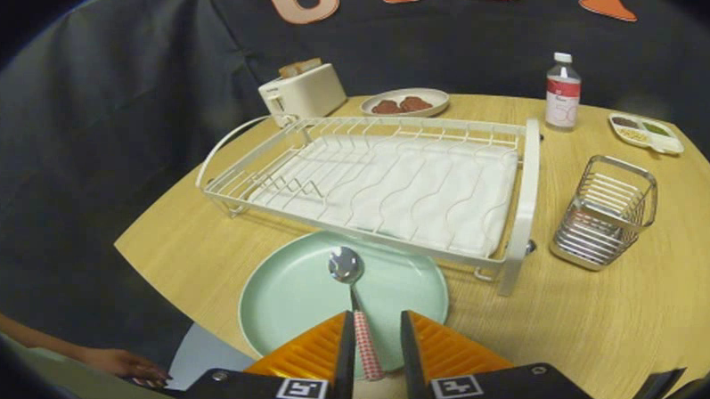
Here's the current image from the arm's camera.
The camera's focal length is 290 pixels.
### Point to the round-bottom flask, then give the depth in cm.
Not in frame

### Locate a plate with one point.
(294, 300)

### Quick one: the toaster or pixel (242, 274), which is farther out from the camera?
toaster

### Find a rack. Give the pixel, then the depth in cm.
(402, 189), 38.4 centimeters

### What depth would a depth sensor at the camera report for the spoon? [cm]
24.6

